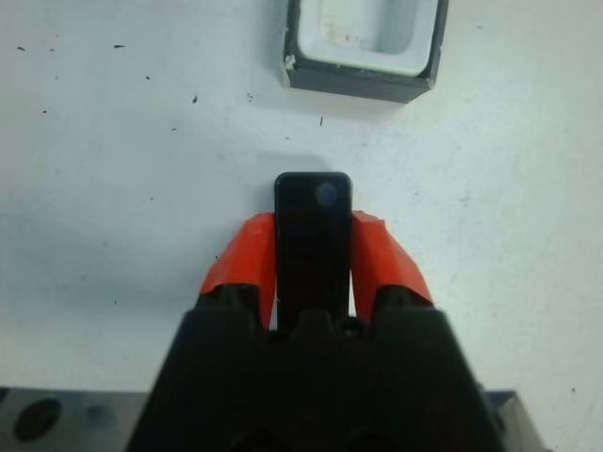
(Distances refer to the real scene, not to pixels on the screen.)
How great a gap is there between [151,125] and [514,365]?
0.194 meters

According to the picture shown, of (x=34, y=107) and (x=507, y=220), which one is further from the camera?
(x=507, y=220)

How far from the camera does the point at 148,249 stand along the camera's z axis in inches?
4.36

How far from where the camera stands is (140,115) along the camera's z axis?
101 mm

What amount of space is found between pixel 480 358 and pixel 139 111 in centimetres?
18.0

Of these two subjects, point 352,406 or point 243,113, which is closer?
point 352,406

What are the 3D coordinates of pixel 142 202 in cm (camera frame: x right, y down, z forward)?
(-6.4, -1.6, 10.7)

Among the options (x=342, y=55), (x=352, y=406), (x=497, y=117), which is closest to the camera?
(x=352, y=406)

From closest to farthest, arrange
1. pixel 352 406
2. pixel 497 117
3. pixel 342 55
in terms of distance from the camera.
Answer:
1. pixel 352 406
2. pixel 342 55
3. pixel 497 117

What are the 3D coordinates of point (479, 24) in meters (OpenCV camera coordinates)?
(0.063, -0.083, 0.104)

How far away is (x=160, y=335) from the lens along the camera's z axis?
0.388 ft

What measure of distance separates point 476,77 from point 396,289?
9.4 centimetres

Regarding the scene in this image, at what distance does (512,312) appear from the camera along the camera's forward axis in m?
0.132

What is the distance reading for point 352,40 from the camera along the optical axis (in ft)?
0.328

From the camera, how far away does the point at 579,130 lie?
0.117 metres

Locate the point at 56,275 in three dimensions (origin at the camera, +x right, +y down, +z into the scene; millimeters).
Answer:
(-100, 12, 110)

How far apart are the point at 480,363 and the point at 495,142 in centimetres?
10.3

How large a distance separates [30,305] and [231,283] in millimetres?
102

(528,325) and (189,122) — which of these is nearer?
(189,122)

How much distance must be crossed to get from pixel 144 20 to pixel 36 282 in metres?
0.107

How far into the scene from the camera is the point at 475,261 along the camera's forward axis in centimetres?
12.5

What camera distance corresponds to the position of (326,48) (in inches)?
3.28

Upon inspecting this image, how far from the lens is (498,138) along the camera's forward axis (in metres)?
0.114
